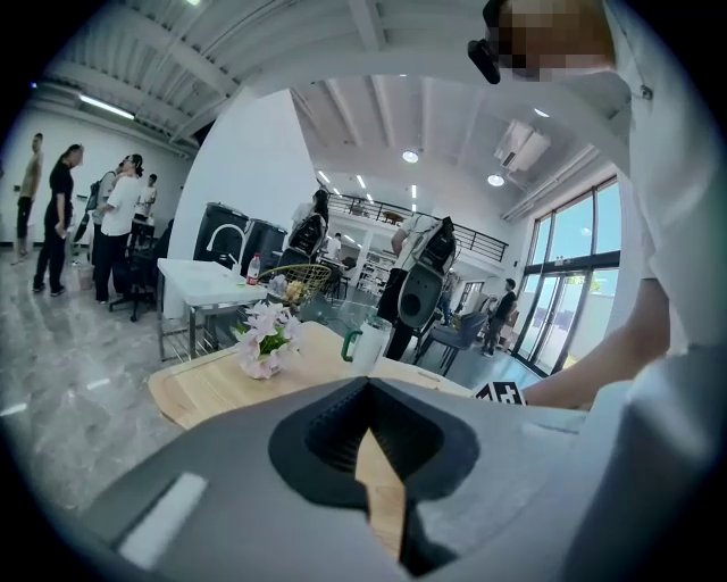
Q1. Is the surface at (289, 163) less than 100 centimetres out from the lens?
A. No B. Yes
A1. A

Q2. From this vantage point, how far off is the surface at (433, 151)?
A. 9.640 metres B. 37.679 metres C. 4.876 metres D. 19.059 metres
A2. C

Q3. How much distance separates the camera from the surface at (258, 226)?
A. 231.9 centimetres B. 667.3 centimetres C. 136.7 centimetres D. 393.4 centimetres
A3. A

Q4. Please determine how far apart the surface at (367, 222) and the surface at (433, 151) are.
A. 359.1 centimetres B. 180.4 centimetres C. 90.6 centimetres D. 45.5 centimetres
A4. A

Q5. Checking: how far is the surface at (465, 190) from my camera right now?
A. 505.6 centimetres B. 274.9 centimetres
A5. A

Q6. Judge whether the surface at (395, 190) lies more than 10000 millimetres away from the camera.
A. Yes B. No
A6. B

